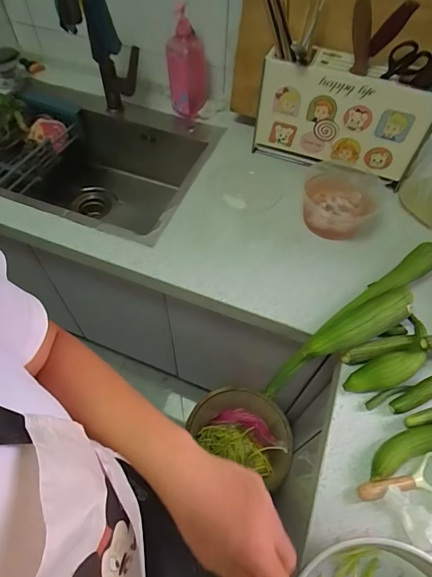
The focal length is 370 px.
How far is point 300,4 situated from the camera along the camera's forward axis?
689mm

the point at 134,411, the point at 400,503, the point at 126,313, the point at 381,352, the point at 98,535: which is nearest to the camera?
the point at 98,535

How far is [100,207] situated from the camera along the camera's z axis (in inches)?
43.57

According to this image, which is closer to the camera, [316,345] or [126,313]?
[316,345]

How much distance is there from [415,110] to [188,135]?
0.53 m

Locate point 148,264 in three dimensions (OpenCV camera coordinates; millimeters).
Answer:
(-136, -49, 738)

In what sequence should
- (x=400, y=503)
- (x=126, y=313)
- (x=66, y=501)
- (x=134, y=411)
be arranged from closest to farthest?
(x=66, y=501), (x=134, y=411), (x=400, y=503), (x=126, y=313)

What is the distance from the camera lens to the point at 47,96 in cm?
106.5

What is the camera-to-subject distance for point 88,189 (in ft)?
3.63

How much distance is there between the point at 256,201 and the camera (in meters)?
0.84

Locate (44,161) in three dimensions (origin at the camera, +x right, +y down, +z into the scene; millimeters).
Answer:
(-444, -330, 940)

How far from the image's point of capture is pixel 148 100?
3.655 feet

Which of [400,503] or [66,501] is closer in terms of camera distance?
[66,501]

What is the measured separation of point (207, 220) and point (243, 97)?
34.9cm

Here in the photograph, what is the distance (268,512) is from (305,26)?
2.736 ft

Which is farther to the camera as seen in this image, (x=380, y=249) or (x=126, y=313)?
(x=126, y=313)

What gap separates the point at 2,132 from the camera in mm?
976

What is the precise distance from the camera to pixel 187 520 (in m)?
0.29

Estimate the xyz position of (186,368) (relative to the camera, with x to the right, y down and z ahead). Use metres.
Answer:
(-0.101, 0.268, 1.242)

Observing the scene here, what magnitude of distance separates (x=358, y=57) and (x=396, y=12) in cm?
8.8

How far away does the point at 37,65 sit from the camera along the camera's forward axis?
1083mm

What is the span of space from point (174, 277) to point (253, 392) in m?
0.53

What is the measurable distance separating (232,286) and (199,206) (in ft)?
0.75
